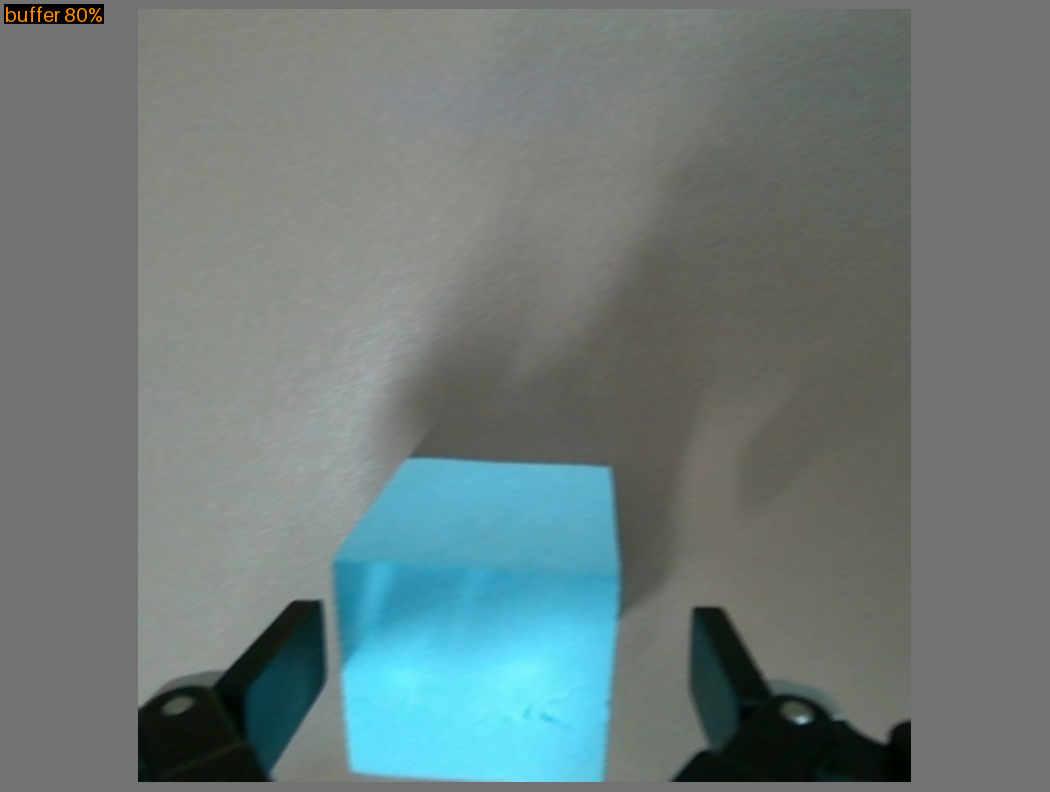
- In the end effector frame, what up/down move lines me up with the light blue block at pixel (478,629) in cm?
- up: 1.6 cm
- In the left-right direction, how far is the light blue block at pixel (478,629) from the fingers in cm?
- left: 0.4 cm
